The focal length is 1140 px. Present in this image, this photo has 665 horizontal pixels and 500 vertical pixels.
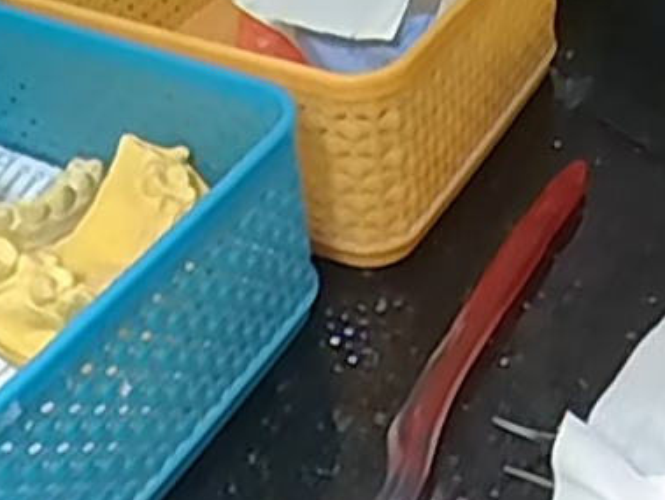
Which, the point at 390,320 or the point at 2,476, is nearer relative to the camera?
the point at 2,476

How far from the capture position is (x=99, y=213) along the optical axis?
0.30 m

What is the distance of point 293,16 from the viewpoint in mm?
343

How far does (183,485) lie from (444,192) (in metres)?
0.11

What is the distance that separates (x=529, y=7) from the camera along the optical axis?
0.34m

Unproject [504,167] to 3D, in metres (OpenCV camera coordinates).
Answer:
(0.053, -0.026, 0.351)

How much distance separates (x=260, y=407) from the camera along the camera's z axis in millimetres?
288

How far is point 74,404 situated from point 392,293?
107 millimetres

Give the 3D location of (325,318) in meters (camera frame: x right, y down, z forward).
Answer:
(-0.002, 0.018, 0.308)

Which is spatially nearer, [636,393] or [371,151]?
[636,393]

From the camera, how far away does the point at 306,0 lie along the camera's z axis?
346mm

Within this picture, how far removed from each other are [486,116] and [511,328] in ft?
0.25

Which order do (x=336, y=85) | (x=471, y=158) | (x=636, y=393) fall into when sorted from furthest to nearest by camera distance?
(x=471, y=158) > (x=336, y=85) > (x=636, y=393)

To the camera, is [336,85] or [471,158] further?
[471,158]

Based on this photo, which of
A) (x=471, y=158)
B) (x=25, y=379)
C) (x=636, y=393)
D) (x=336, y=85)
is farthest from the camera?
(x=471, y=158)

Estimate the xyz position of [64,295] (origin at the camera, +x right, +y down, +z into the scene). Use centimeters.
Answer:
(-5.8, 1.0, 26.4)

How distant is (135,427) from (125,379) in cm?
1.4

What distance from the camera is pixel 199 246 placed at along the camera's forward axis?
253mm

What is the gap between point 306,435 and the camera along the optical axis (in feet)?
0.92

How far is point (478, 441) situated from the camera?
27.0 centimetres

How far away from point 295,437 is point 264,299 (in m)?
0.03

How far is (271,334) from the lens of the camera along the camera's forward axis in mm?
288

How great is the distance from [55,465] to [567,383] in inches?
4.83
